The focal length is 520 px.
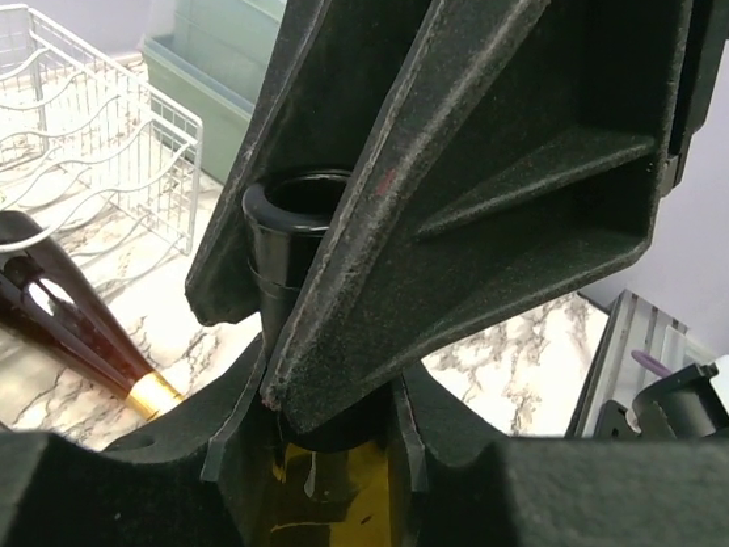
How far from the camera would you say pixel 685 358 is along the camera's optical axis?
2.064ft

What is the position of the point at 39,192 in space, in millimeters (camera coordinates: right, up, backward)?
(-313, 78, -488)

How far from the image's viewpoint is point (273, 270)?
3.51 inches

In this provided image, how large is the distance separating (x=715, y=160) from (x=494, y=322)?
0.60 meters

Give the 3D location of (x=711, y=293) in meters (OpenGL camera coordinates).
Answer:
(0.428, -0.024, -0.632)

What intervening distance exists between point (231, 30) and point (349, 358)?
0.48m

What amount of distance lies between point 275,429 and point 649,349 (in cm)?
62.2

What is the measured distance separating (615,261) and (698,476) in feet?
0.25

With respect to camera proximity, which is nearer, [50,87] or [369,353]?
[369,353]

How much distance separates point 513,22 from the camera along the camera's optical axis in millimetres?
70

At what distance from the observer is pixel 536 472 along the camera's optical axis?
0.03 m

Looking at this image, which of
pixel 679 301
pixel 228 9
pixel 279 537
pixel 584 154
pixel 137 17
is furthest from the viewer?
pixel 137 17

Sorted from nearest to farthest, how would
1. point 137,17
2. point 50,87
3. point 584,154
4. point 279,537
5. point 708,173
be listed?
point 584,154, point 279,537, point 708,173, point 50,87, point 137,17

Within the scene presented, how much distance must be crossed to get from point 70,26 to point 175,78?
23.9 centimetres

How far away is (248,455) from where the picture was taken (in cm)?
8.7

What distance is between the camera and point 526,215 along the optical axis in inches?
3.86

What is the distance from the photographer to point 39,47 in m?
0.45

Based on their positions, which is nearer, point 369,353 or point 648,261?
point 369,353

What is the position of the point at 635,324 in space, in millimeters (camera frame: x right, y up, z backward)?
(338, -64, -641)

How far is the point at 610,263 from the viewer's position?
0.10 metres

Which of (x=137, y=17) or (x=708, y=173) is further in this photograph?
(x=137, y=17)

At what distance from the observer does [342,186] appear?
0.10 metres

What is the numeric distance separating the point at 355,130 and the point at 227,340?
0.36m
